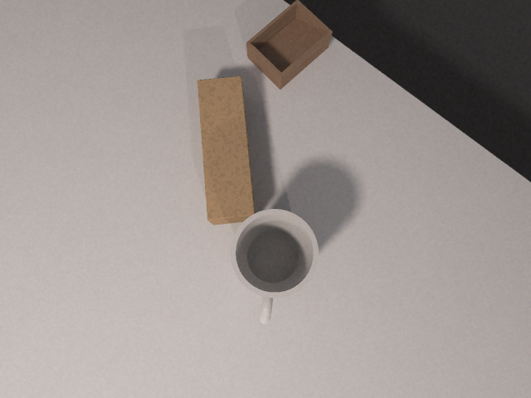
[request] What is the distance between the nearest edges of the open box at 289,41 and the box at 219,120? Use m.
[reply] 0.037
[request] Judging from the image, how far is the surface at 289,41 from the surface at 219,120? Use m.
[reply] 0.155
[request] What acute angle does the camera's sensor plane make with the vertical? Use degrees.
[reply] 79
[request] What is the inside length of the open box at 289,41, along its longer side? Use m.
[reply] 0.077
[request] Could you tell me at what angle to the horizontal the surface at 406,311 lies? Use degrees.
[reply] 0
